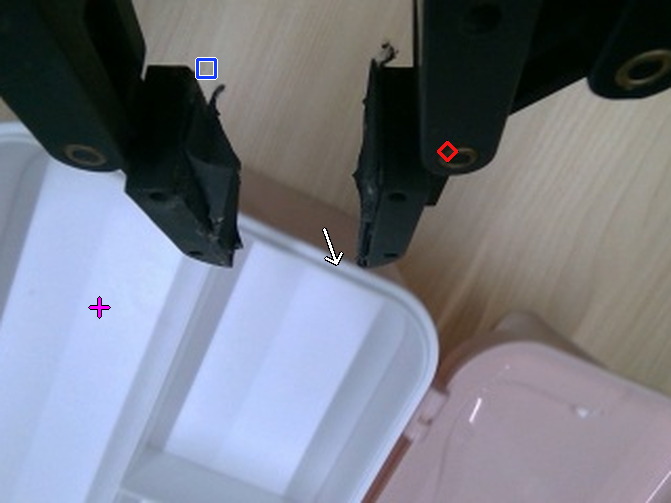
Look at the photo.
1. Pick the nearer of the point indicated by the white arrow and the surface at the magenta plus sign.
the point indicated by the white arrow
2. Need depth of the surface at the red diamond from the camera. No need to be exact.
approx. 7 cm
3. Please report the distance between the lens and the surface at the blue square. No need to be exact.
approx. 25 cm
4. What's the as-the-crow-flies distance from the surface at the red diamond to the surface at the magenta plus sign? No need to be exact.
approx. 16 cm
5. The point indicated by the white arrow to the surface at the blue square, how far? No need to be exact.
approx. 16 cm
